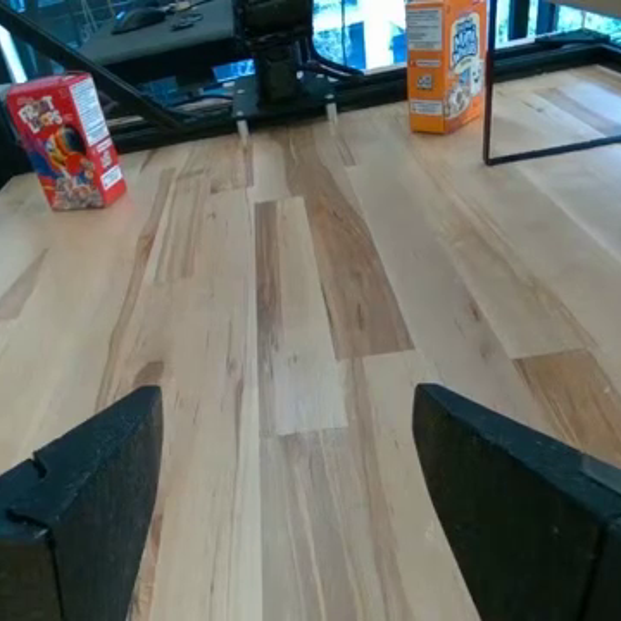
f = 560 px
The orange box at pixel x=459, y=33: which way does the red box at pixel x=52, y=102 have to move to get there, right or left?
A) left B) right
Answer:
B) right
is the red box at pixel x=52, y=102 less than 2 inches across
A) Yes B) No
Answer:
B) No
